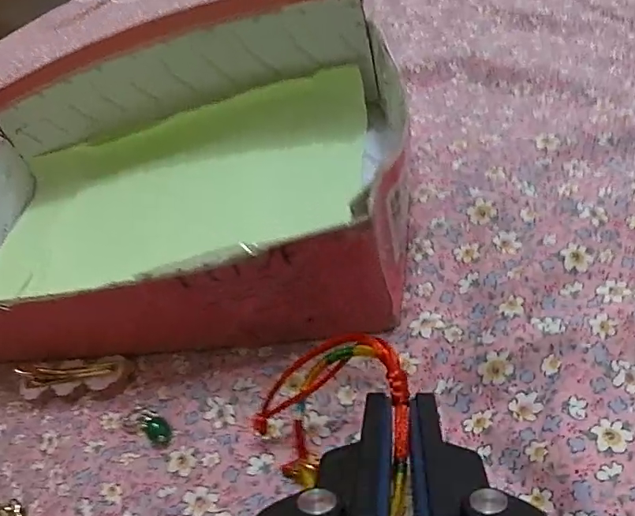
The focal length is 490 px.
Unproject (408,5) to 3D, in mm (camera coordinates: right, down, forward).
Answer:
(70, -218, 371)

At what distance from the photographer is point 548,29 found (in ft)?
0.960

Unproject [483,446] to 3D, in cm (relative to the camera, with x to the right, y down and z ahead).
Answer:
(4.6, 5.4, 12.5)

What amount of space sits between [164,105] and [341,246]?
203 mm

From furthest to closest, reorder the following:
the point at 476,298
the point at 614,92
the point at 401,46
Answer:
the point at 401,46
the point at 614,92
the point at 476,298

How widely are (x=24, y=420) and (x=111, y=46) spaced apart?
21.0 cm

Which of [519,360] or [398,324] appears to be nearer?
[519,360]

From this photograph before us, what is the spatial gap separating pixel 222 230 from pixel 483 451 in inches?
6.14

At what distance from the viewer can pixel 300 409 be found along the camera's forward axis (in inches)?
6.06

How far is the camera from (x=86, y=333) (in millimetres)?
182

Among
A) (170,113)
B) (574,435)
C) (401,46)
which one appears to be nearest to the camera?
(574,435)

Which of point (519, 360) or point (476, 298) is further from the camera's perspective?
point (476, 298)

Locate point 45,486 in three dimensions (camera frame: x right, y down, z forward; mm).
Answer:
(-113, 87, 156)

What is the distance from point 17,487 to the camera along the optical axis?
16.0 centimetres

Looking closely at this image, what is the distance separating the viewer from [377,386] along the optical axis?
15.2 cm

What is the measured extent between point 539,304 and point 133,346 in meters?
0.156

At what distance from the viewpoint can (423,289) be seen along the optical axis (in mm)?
172

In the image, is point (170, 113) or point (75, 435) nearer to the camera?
point (75, 435)

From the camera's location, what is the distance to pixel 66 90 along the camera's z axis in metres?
0.280

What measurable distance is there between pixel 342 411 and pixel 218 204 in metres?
0.136

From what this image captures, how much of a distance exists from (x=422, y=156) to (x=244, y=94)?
115 mm

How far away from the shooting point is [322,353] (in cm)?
16.0

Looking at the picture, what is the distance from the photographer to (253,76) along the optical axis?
0.877ft
